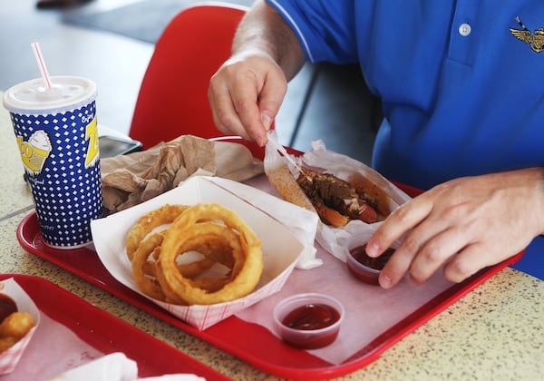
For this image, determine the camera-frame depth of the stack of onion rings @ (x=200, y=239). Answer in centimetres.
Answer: About 99.4 cm from the camera.
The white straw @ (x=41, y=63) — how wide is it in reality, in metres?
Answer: Approximately 0.007 m.
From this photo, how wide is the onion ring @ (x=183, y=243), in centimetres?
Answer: About 9.2 cm, judging by the image.
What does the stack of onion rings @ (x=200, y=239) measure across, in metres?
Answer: roughly 0.129 m
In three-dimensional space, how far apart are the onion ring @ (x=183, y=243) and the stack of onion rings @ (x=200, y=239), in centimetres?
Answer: It comes to 2.1 cm.
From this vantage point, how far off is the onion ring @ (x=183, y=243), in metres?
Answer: I'd estimate 0.980 m.
